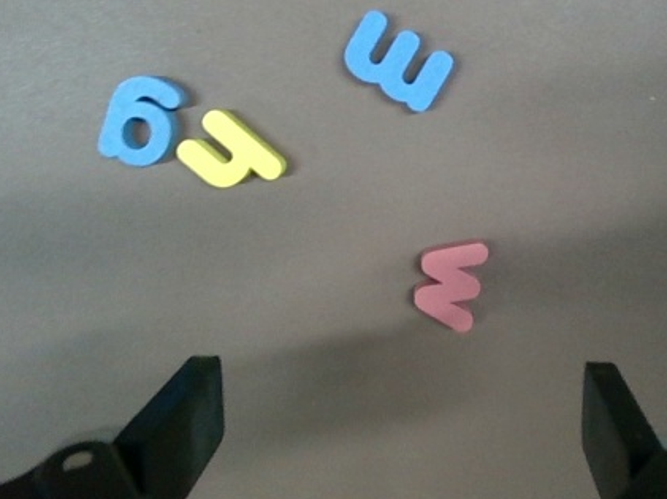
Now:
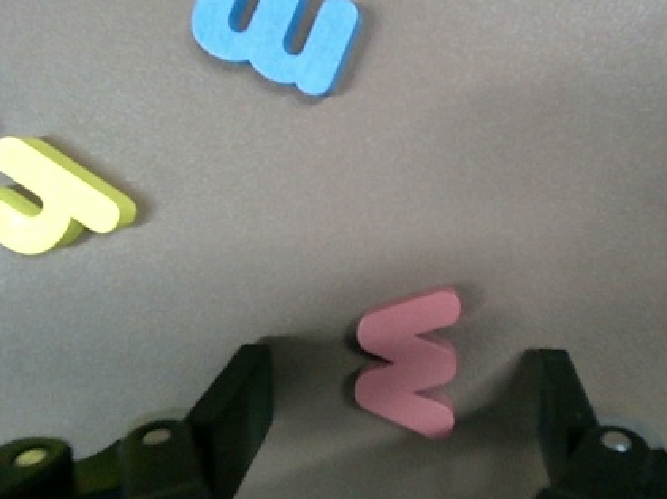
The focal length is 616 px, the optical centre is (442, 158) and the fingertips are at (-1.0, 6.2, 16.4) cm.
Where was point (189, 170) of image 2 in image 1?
[325, 144]
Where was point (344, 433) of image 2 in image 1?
[402, 320]
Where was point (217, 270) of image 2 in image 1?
[335, 208]
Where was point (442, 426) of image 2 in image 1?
[465, 325]
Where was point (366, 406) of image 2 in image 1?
[420, 307]
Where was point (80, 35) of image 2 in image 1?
[265, 47]
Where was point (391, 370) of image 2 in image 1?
[438, 287]
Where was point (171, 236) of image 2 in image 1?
[308, 185]
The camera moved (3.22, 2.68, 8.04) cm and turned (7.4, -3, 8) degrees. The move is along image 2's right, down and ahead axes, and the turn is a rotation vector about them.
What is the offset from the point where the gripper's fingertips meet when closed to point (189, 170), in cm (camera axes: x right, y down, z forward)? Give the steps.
Match in image 1: (325, 144)
Lens distortion: small
Corrected for the turn = (325, 144) rotated by (-7.4, 3, -8) degrees = (362, 238)
Disparity in x = 362 - 189 = 173 px
Pixels from centre = 362 - 442 = -80 px
Depth = (focal length * move right - pixels from centre * move ahead) / disparity = (616 * 3.22 - (-80) * 8.04) / 173 = (1983.52 - (-643.2)) / 173 = 2626.72 / 173 = 15.2 cm
Right of the camera = (x - centre x) * depth / focal length = (189 - 442) * 15.2 / 616 = -6.2 cm
Down from the camera = (y - centre y) * depth / focal length = (170 - 158) * 15.2 / 616 = 0.3 cm
Offset = (right, down, depth) - fingertips = (-6.2, 0.3, 15.2) - (-1.0, 6.2, 16.4) = (-5.2, -5.9, -1.2) cm
Between the fingers? no
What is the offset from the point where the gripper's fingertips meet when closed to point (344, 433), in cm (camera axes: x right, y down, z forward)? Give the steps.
Match in image 1: (402, 320)
Lens distortion: small
Corrected for the turn = (402, 320) rotated by (-7.4, 3, -8) degrees = (463, 410)
Disparity in x = 463 - 344 = 119 px
Pixels from centre = 463 - 442 = 21 px
Depth = (focal length * move right - pixels from centre * move ahead) / disparity = (616 * 3.22 - 21 * 8.04) / 119 = (1983.52 - 168.84) / 119 = 1814.68 / 119 = 15.2 cm
Right of the camera = (x - centre x) * depth / focal length = (344 - 442) * 15.2 / 616 = -2.4 cm
Down from the camera = (y - centre y) * depth / focal length = (433 - 158) * 15.2 / 616 = 6.8 cm
Offset = (right, down, depth) - fingertips = (-2.4, 6.8, 15.2) - (-1.0, 6.2, 16.4) = (-1.4, 0.6, -1.2) cm
Between the fingers? yes
